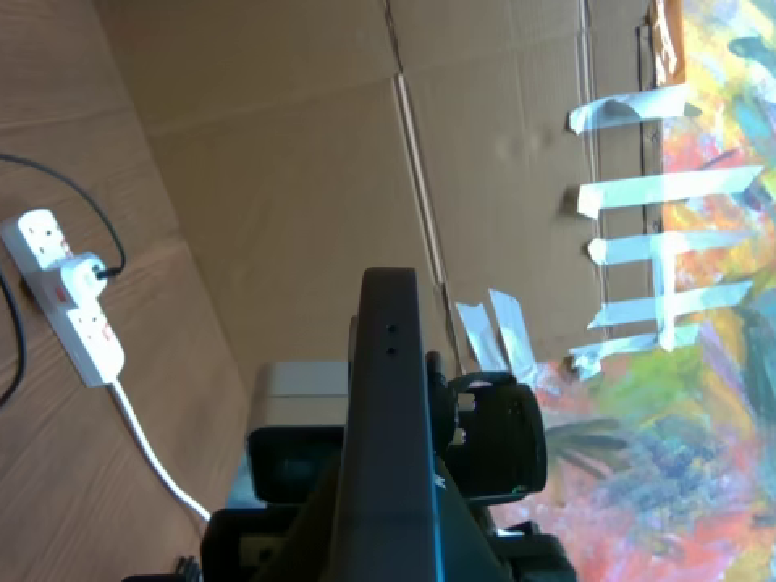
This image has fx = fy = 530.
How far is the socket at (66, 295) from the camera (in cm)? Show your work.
True size ≈ 20.7 cm
Edges: (20, 215), (114, 379)
Size in pixels = √((114 - 20)² + (379 - 215)²) = 189 px
Distance from the camera = focal length × true size / size in pixels = 530 × 20.7 / 189 = 58.0 cm
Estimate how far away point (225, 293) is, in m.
1.001
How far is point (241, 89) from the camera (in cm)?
85.4
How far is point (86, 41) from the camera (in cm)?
76.2
